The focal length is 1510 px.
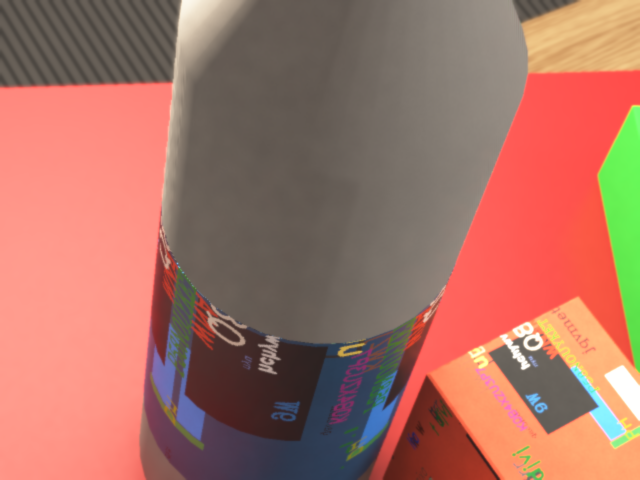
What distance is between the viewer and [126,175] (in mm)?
627

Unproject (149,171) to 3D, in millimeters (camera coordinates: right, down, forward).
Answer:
(-71, -29, 630)

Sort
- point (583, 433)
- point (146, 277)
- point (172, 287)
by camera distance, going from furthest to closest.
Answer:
point (146, 277)
point (583, 433)
point (172, 287)

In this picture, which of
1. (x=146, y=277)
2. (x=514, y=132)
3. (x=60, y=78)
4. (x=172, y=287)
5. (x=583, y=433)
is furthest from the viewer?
(x=60, y=78)

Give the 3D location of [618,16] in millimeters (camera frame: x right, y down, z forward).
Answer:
(273, -204, 1383)

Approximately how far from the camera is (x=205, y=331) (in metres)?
0.432

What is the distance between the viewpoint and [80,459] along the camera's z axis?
0.555 meters

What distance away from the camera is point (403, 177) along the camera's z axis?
354 millimetres

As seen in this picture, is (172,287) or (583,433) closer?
(172,287)

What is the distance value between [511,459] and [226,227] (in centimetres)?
14.9

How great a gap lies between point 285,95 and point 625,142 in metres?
0.313

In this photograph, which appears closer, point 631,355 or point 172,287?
point 172,287

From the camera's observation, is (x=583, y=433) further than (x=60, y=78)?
No

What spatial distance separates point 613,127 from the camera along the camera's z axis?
0.679 meters

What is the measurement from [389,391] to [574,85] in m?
0.269

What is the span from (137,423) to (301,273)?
19.9cm

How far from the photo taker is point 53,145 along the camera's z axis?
0.630m

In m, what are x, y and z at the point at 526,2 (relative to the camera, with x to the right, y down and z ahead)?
(0.354, -0.407, 2.596)

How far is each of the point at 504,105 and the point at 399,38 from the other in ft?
0.134

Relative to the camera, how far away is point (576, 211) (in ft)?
2.132

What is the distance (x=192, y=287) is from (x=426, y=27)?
120mm

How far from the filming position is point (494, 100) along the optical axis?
0.360m

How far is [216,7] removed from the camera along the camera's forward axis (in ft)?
1.169
